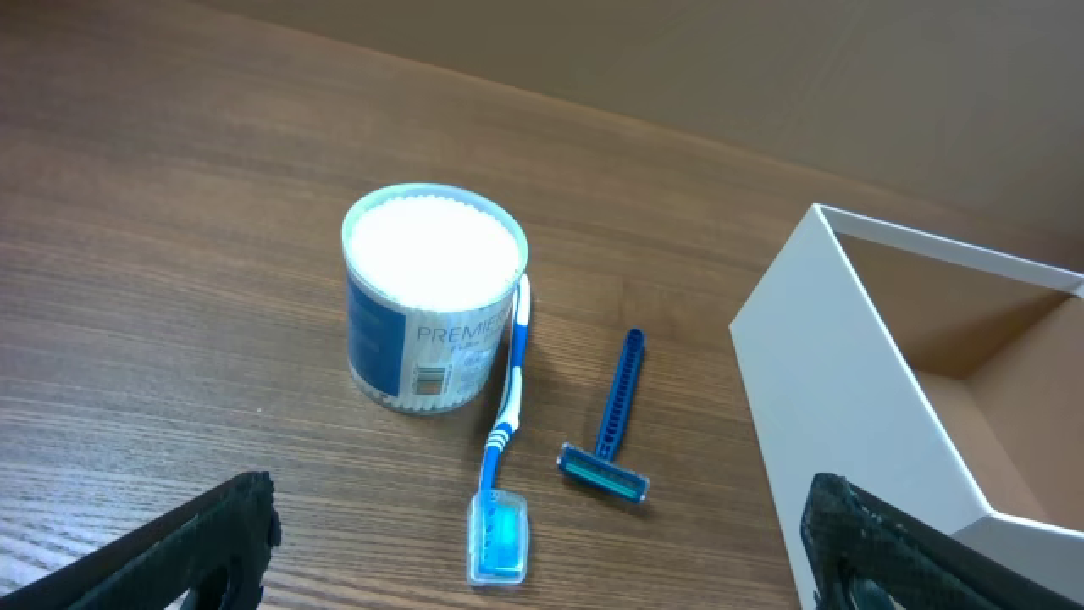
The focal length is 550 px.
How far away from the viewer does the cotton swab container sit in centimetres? 22.9
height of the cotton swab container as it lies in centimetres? 8.3
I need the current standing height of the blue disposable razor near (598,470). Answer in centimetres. 1.6
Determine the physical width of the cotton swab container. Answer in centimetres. 6.8
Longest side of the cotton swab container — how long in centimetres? 10.7
